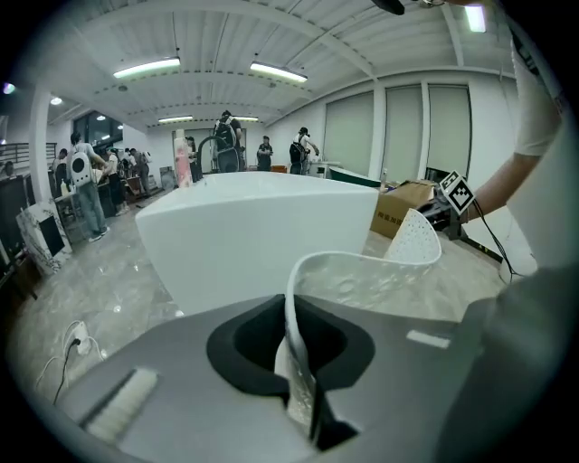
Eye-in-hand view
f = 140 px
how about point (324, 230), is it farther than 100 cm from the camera no
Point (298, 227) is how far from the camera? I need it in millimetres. 337
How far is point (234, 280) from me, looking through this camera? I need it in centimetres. 31.3
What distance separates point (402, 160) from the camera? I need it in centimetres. 207.1
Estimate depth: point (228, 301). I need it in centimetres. 32.9
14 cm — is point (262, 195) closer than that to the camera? no
